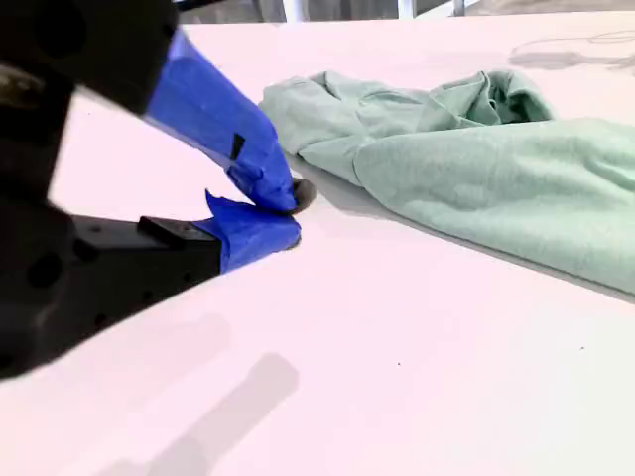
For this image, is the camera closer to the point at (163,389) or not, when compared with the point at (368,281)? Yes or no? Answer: yes
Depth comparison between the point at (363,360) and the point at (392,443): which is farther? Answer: the point at (363,360)
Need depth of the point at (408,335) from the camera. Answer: 153 mm
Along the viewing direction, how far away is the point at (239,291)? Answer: 186 mm
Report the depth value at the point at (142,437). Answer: 132 mm
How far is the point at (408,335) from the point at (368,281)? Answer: 35 mm
